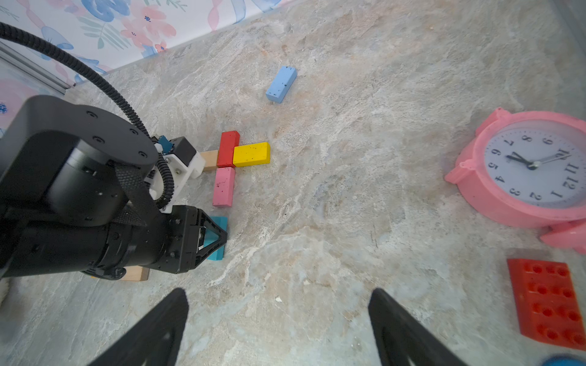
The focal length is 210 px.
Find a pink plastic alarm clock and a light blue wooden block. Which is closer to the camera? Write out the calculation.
Pink plastic alarm clock: at (522, 171), depth ≈ 20.8 cm
Light blue wooden block: at (281, 84), depth ≈ 36.4 cm
Compare the depths: 20.8 < 36.4
Closer: pink plastic alarm clock
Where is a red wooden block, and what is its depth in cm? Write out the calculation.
Pixel: (228, 148)
Opposite edges: (225, 167), (231, 131)
Size in pixels = √((231 − 225)² + (167 − 131)²) = 36 px
True size ≈ 6.4 cm
Distance from the camera = focal length × true size / size in pixels = 210 × 6.4 / 36 = 37.3 cm
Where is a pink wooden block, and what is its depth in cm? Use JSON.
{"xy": [223, 187], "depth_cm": 33.5}
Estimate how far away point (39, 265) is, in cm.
14.4
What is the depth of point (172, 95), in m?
0.474
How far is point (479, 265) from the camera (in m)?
0.219
